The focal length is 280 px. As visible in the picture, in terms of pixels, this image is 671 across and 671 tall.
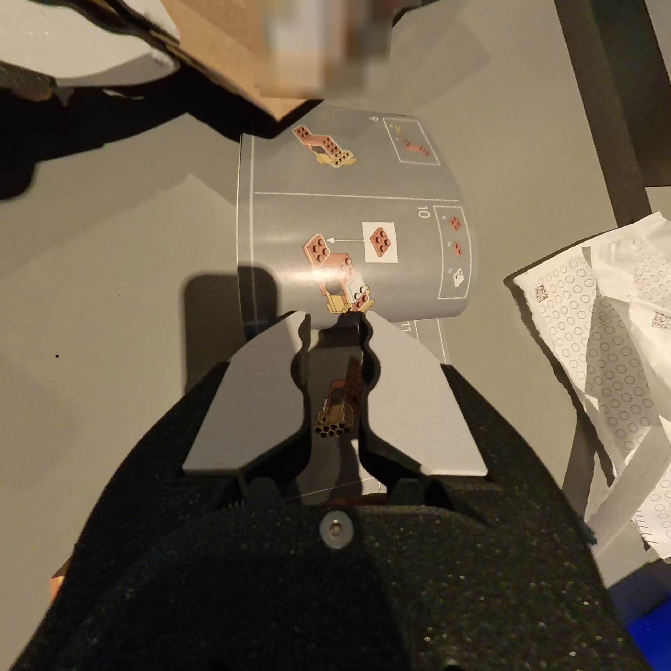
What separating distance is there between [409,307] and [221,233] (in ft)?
0.394

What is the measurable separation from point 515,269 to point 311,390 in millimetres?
180

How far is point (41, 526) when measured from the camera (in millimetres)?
133

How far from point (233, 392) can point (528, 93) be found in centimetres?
34.0

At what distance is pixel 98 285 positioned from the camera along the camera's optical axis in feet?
0.498

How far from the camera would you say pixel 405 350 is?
10.1cm

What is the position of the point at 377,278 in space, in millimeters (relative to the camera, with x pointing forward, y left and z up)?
(146, -22, 30)

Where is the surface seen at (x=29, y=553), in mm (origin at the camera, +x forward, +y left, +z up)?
(130, 142, -101)

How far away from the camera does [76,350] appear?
14.6cm

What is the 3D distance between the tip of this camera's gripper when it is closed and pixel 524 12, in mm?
350

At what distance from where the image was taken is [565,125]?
249 mm

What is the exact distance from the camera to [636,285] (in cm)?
20.6

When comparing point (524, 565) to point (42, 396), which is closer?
point (524, 565)

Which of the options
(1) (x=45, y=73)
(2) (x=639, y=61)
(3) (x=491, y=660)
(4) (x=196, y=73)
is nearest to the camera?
(3) (x=491, y=660)

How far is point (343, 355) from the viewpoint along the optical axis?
0.172 meters

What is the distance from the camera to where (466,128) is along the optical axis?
0.223 metres

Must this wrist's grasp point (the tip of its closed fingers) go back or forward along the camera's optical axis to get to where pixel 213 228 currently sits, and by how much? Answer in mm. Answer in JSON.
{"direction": "forward", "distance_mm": 26}

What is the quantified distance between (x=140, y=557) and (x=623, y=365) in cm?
27.2

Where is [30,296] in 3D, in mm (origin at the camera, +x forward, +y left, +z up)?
(144, 156, 20)

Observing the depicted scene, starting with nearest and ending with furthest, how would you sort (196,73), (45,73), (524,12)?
(45,73) → (196,73) → (524,12)

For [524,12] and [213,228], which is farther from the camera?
[524,12]

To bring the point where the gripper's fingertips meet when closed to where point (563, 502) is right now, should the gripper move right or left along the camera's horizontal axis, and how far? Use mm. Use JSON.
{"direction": "right", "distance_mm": 47}

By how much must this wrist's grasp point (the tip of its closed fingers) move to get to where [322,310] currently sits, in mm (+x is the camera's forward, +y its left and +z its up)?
(1, 7, 3)

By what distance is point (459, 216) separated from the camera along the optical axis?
0.157 metres

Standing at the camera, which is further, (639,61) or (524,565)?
(639,61)

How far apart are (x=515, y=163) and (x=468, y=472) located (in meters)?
0.266

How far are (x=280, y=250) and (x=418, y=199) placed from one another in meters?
0.084
